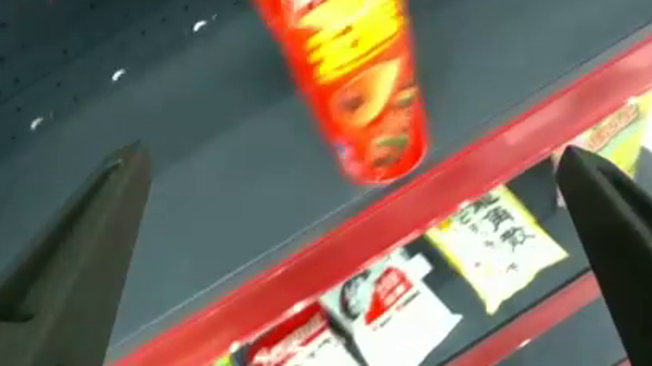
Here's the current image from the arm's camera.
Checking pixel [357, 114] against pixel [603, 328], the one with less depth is pixel [357, 114].
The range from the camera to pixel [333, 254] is 37.1 centimetres.
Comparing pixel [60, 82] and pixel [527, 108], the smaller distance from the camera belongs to pixel [527, 108].
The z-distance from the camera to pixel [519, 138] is 37.9 centimetres.
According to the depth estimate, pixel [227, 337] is 37.0 centimetres from the camera.
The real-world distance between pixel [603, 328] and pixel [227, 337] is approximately 90.4 centimetres.
